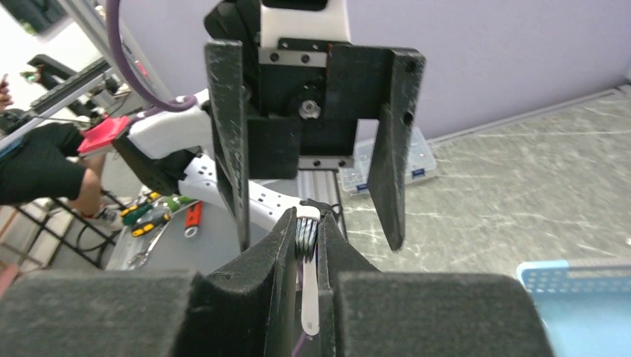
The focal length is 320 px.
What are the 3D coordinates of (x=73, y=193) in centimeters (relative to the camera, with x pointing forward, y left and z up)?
(148.9, 115.6, -7.5)

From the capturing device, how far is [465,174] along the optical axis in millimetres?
671

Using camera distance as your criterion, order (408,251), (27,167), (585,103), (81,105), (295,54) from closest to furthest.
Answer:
1. (295,54)
2. (408,251)
3. (585,103)
4. (81,105)
5. (27,167)

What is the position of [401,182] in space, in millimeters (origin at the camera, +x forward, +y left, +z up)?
(197, -49, -3)

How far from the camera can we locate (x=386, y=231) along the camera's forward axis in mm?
204

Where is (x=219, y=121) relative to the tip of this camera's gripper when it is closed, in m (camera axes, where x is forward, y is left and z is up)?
(0.040, 0.054, 0.051)

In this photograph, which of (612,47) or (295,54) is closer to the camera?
(295,54)

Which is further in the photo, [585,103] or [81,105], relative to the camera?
[81,105]

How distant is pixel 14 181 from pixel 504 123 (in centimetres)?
184.5

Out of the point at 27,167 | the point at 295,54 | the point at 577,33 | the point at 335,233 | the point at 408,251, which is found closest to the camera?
the point at 335,233

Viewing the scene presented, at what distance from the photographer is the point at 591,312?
445 mm

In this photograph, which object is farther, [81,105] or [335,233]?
[81,105]

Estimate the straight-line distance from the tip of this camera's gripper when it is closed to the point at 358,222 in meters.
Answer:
0.53

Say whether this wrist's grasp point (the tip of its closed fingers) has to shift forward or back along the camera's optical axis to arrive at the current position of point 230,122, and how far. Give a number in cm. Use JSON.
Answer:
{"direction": "forward", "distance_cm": 4.0}

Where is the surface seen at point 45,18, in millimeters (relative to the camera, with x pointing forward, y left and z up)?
(3002, 2588, 1483)

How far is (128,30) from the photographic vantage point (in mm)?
586

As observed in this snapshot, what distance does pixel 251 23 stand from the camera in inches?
9.64

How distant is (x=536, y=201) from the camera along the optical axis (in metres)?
0.58

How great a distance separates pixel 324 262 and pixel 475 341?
59mm

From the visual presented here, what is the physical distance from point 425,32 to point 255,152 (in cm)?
54.0

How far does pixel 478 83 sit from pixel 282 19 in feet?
2.13

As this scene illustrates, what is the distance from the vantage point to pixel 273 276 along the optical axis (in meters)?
0.07

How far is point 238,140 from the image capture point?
7.43 inches

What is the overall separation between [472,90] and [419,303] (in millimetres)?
801

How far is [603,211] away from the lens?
536 mm

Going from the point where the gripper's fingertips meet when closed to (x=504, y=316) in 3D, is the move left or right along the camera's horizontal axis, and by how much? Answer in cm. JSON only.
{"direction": "right", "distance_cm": 2.3}

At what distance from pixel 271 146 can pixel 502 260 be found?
476 millimetres
